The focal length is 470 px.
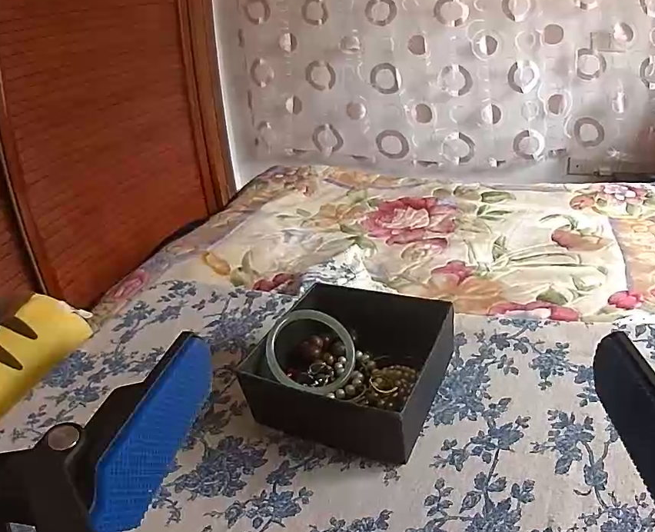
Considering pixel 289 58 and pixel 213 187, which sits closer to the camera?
pixel 213 187

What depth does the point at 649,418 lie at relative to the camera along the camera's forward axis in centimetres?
7.3

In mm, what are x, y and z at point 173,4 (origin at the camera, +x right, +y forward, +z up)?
(-488, 1200, 748)

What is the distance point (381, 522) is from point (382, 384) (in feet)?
0.34

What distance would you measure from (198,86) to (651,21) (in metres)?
1.84

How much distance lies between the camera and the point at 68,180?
97.4 centimetres

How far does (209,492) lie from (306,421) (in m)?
0.09

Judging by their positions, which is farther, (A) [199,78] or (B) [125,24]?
(A) [199,78]

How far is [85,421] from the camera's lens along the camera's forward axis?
0.37m

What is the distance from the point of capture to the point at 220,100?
7.637 ft

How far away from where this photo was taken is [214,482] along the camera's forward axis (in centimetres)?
31.1

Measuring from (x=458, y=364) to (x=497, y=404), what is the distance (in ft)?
0.19

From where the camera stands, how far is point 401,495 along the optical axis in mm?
282

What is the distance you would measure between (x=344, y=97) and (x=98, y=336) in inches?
75.53

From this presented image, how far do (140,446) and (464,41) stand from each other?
2.12 meters

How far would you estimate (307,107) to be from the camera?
7.367 ft

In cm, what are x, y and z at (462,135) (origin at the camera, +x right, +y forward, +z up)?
(61.5, 205.5, 59.6)

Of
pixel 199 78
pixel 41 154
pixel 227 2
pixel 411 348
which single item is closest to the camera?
pixel 411 348

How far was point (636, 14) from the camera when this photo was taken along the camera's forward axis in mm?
1474

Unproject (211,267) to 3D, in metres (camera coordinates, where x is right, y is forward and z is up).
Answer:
(-0.266, 1.066, -0.007)

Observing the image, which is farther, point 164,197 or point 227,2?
point 227,2

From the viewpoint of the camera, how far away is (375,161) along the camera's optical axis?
7.419ft

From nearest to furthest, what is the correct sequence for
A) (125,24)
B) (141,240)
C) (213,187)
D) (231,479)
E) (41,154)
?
1. (231,479)
2. (41,154)
3. (125,24)
4. (141,240)
5. (213,187)
